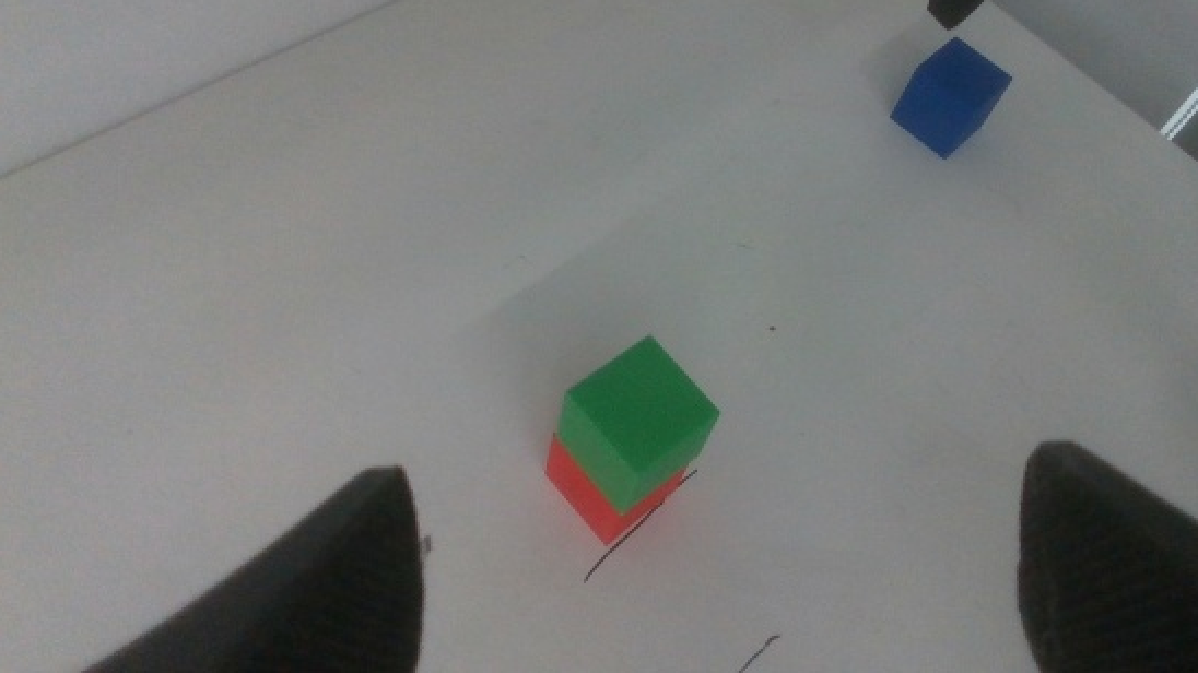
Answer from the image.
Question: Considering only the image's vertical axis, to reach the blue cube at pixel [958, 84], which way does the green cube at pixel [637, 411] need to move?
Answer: up

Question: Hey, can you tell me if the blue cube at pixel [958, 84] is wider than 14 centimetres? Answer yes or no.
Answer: No.

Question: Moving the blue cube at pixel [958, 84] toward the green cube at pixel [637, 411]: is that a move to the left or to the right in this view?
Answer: left

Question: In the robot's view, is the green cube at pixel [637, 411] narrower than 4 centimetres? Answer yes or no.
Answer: No.

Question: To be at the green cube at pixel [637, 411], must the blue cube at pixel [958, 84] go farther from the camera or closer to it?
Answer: closer

